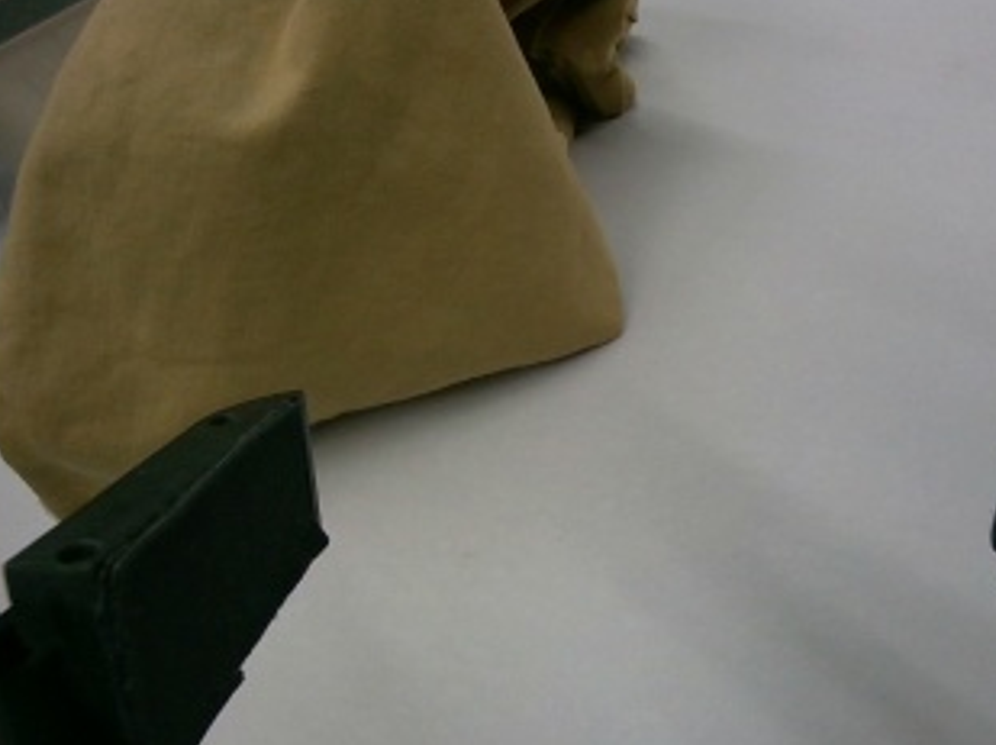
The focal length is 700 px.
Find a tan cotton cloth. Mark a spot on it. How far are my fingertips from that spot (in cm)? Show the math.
Where the fingertips would meet: at (644, 404), depth ~ 11.2 cm
Tan cotton cloth: at (301, 217), depth ~ 18.0 cm
Ahead = object depth - fingertip depth = 18.0 - 11.2 = 6.8 cm
Right of the fingertips ~ -8.3 cm
Down from the fingertips ~ -4.4 cm
Distance = sqrt(ahead**2 + right**2 + down**2) = sqrt(6.8**2 + (-8.3)**2 + (-4.4)**2) = 11.6 cm
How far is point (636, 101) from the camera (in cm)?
29.3
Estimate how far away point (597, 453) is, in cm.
19.0
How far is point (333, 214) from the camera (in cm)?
18.2
